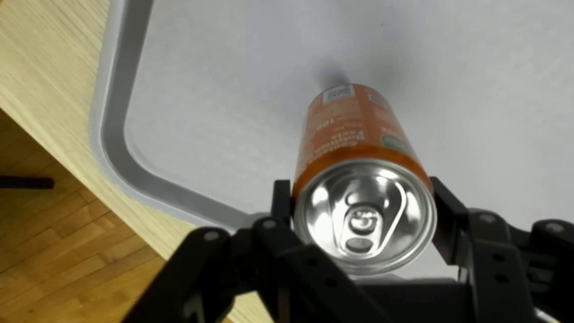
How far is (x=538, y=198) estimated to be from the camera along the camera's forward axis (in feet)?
0.921

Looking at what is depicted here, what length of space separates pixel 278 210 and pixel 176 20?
0.585 ft

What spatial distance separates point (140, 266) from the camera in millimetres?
1362

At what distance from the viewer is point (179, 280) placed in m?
0.096

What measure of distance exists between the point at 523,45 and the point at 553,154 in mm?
86

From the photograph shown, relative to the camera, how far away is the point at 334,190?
13.8 cm

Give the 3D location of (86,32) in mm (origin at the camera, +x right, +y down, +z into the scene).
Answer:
(-143, -92, 264)

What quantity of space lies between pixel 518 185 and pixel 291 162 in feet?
0.566

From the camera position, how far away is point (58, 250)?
4.519 feet

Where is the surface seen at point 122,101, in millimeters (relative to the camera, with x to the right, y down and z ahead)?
(-124, -46, 280)

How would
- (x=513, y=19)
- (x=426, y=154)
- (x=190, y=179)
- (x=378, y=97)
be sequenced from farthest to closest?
(x=190, y=179), (x=426, y=154), (x=513, y=19), (x=378, y=97)

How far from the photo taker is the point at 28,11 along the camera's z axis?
0.861ft

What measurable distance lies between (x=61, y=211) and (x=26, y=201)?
0.124m

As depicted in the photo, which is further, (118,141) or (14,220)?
(14,220)

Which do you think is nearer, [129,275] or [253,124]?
[253,124]

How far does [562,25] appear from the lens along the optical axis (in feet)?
0.747

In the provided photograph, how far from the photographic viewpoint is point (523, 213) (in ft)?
0.944

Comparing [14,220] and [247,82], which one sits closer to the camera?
[247,82]

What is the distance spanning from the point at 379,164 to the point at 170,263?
0.078 m

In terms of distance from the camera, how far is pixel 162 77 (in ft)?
0.892

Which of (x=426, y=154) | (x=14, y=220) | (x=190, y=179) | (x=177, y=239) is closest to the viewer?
(x=426, y=154)

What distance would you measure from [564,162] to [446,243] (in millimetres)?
191

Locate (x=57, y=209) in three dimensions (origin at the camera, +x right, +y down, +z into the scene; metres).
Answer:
(-0.800, 0.167, 1.286)
